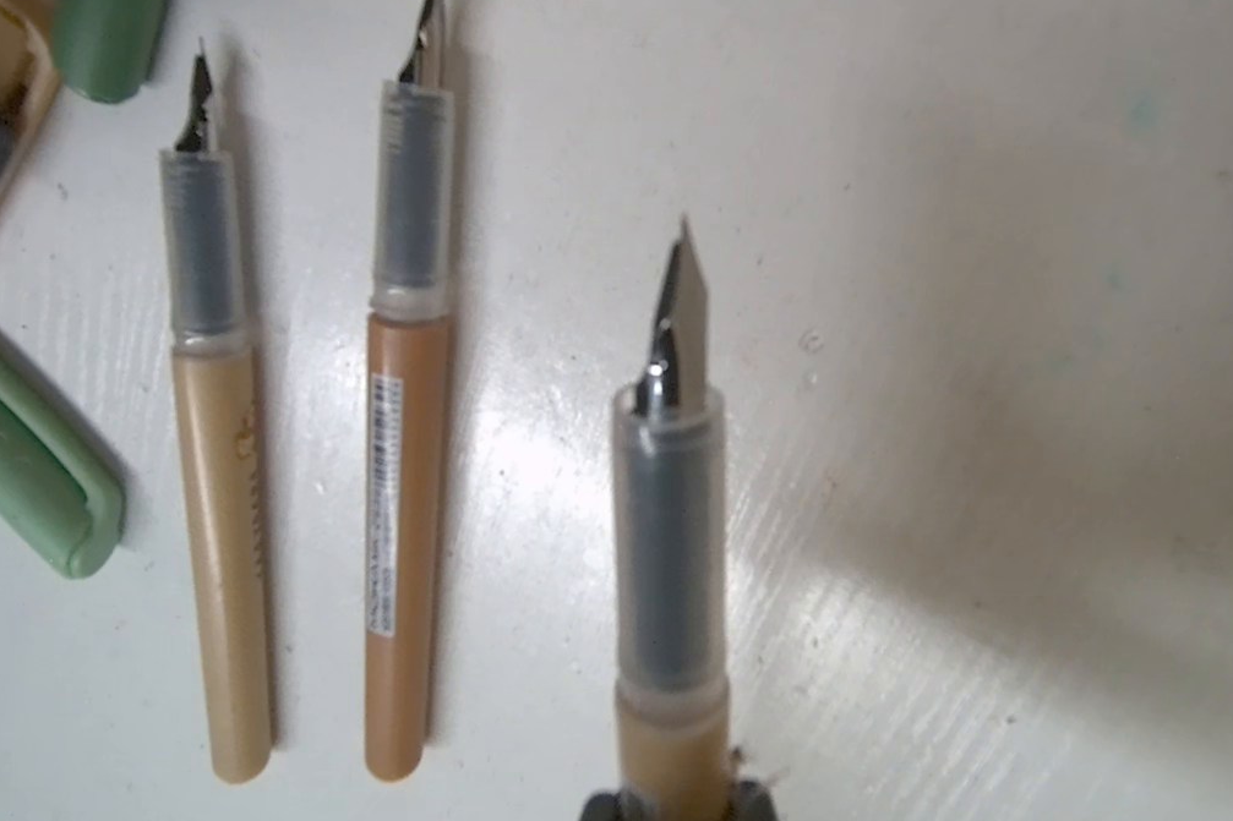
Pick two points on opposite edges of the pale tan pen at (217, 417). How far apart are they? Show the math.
Physical size ≈ 12.2 cm
Opposite edges: (197, 55), (239, 783)
Size in the image = sqrt((239 - 197)^2 + (783 - 55)^2) = 729 px
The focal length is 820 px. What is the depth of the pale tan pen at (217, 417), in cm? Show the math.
Depth = focal length * physical size / size in the image = 820 * 12.2 / 729 = 13.7 cm
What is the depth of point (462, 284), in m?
0.13
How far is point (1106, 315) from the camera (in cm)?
10.7
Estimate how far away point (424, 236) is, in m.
0.12
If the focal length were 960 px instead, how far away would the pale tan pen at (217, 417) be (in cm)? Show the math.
Depth = focal length * physical size / size in the image = 960 * 12.2 / 729 = 16.1 cm
